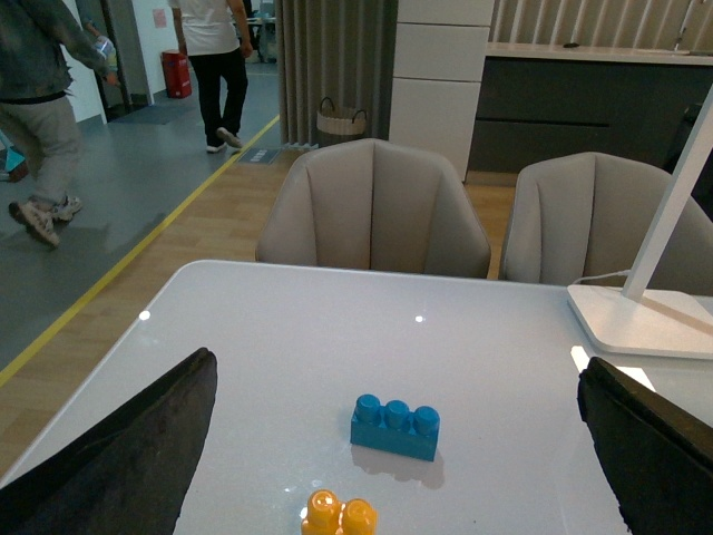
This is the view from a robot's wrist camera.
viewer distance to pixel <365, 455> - 49 cm
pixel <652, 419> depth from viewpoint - 8 cm
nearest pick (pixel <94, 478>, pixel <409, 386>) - pixel <94, 478>
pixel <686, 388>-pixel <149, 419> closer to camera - pixel <149, 419>
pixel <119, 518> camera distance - 7 cm
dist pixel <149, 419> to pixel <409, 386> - 54 cm
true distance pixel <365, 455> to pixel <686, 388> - 46 cm
